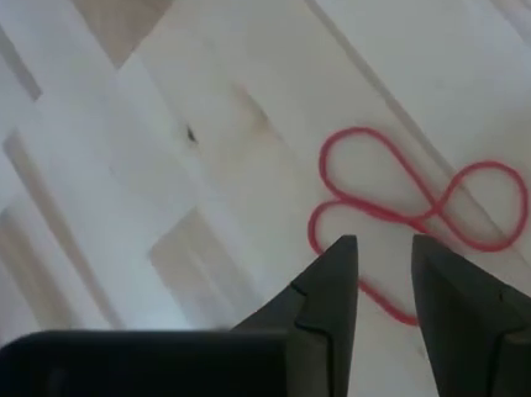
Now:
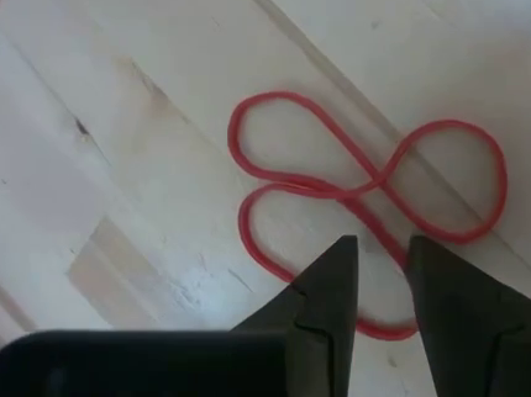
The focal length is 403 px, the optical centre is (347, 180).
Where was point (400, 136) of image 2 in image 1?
[454, 171]
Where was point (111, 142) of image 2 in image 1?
[215, 150]
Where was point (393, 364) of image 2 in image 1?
[422, 353]
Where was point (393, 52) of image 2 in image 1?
[451, 107]
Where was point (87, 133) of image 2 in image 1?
[195, 141]
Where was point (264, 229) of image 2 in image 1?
[331, 231]
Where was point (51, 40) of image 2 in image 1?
[182, 68]
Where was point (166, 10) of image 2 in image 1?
[281, 58]
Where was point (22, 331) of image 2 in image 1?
[94, 303]
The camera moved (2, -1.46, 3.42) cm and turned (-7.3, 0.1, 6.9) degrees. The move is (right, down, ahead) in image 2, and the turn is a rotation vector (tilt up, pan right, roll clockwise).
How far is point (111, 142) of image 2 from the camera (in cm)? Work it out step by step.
In image 1: (215, 150)
Lens distortion: small
Corrected for the turn = (215, 150) rotated by (7.3, -0.1, -6.9) degrees = (206, 114)
Shift in x = 206 - 111 = 95 px
Pixels from centre = 206 - 347 = -141 px
Depth = (focal length * move right - pixels from centre * move ahead) / shift = (403 * 2 - (-141) * 3.42) / 95 = (806 - (-482.22)) / 95 = 1288.22 / 95 = 13.6 cm
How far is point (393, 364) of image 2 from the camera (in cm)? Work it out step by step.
In image 1: (422, 353)
Lens distortion: small
Corrected for the turn = (422, 353) rotated by (7.3, -0.1, -6.9) degrees = (434, 286)
Shift in y = 286 - 364 = -78 px
Pixels from centre = 286 - 180 = 106 px
Depth = (focal length * move down - pixels from centre * move ahead) / shift = (403 * (-1.46) - 106 * 3.42) / (-78) = (-588.38 - 362.52) / (-78) = -950.9 / (-78) = 12.2 cm
